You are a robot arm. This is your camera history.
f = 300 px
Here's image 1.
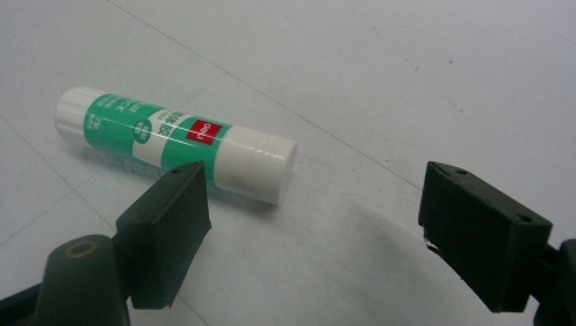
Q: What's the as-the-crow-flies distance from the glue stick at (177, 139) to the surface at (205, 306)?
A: The glue stick at (177, 139) and the surface at (205, 306) sit about 6.1 cm from each other.
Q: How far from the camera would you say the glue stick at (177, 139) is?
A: The glue stick at (177, 139) is at a depth of 11.0 cm.
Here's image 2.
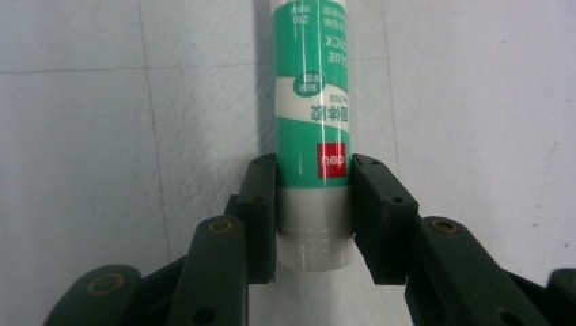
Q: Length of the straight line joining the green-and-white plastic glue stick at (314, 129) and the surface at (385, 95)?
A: The distance from the green-and-white plastic glue stick at (314, 129) to the surface at (385, 95) is 5.5 cm.
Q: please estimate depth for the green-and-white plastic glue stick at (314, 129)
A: The depth of the green-and-white plastic glue stick at (314, 129) is 8.0 cm.
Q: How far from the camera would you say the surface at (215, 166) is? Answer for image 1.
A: The surface at (215, 166) lies at roughly 10.9 cm from the camera.
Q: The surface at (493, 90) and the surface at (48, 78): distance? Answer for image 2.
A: From the surface at (493, 90) to the surface at (48, 78) it is 17.3 cm.
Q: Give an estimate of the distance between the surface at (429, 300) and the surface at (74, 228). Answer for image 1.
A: The estimated distance from the surface at (74, 228) to the surface at (429, 300) is 13.9 cm.
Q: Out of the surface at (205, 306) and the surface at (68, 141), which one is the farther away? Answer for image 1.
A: Seen from the camera, of the surface at (205, 306) and the surface at (68, 141) the further one is the surface at (68, 141).
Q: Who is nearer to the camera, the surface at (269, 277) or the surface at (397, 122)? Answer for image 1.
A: Between the surface at (269, 277) and the surface at (397, 122), the one closer to the camera is the surface at (269, 277).
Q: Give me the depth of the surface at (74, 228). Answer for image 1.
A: From the lens, the surface at (74, 228) is about 11.5 cm away.
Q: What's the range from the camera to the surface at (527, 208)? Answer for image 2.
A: From where the picture was taken, the surface at (527, 208) is about 14.0 cm away.
